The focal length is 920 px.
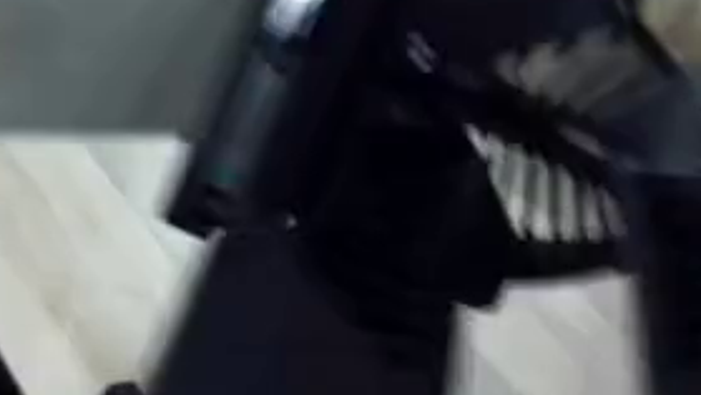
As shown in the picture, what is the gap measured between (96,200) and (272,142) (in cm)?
34.7

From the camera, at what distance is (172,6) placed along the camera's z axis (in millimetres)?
187

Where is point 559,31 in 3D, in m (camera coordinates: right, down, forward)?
(0.046, -0.037, 0.200)

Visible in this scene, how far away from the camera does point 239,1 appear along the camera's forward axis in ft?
0.652

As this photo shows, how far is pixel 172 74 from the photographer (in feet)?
0.646

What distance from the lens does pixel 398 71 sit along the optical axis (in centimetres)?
20.7

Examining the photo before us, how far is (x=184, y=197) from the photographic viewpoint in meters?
0.217

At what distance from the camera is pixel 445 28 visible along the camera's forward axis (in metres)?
0.205

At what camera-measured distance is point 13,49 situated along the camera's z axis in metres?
0.167

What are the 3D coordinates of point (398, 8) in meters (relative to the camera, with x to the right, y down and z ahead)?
(0.010, -0.041, 0.202)

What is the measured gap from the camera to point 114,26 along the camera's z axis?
0.180 meters

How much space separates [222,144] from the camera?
0.208m

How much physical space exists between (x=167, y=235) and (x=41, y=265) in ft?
0.349

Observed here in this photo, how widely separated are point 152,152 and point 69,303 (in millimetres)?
100

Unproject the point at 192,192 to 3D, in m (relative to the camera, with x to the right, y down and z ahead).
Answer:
(-0.034, -0.002, 0.215)

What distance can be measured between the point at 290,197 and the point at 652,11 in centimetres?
17.0
